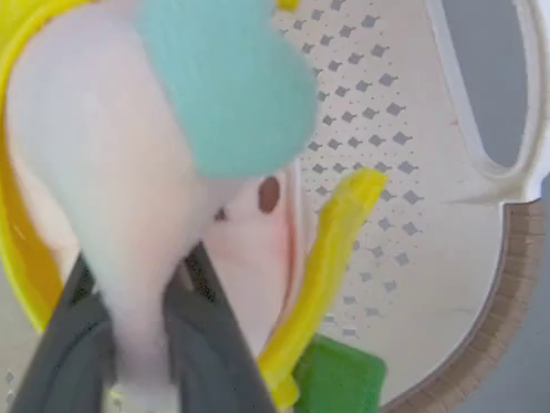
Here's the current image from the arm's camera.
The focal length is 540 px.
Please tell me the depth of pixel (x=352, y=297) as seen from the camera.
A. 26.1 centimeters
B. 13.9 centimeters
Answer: A
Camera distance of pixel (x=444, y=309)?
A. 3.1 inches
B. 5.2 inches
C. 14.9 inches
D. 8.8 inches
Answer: D
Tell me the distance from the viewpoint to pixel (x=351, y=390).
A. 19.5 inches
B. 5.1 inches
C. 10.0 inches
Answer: B
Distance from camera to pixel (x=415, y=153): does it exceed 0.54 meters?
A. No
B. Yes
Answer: A
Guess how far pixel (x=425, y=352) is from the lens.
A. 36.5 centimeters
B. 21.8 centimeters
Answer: B
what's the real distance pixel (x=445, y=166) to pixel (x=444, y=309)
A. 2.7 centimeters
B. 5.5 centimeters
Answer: B
